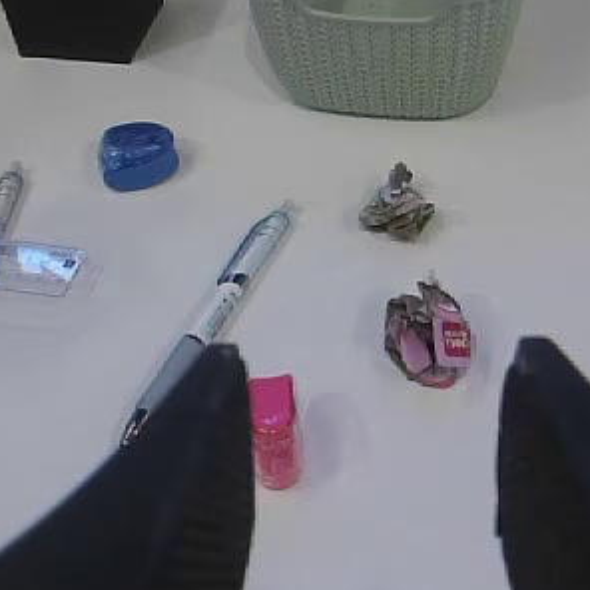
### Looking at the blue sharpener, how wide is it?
3.9 centimetres.

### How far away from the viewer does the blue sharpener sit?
50.8 centimetres.

